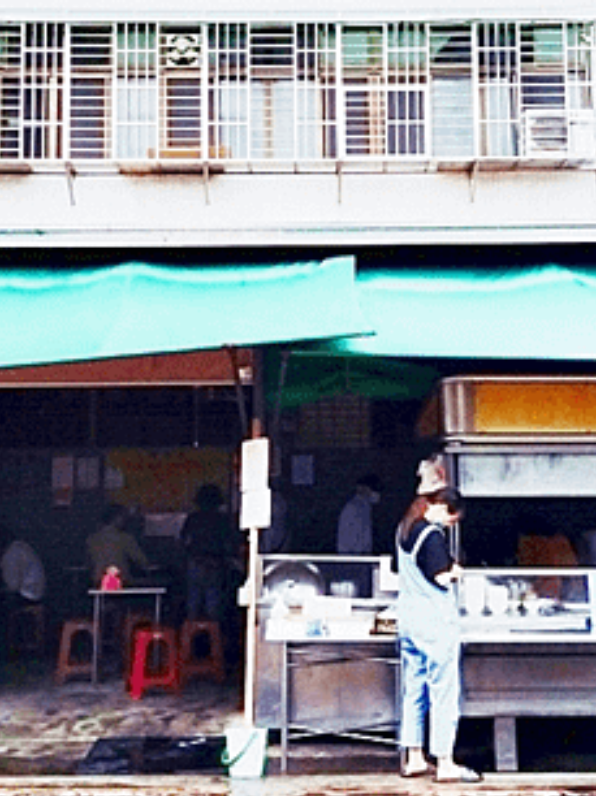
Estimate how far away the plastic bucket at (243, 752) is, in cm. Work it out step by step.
Edge pixels: (244, 726), (244, 779)
Physical size ≈ 34.4 cm
Size in the image = 779 - 726 = 53 px
Focal length ≈ 950 px
Distance from the camera = focal length · physical size / size in the image = 950 · 34.4 / 53 = 616.6 cm
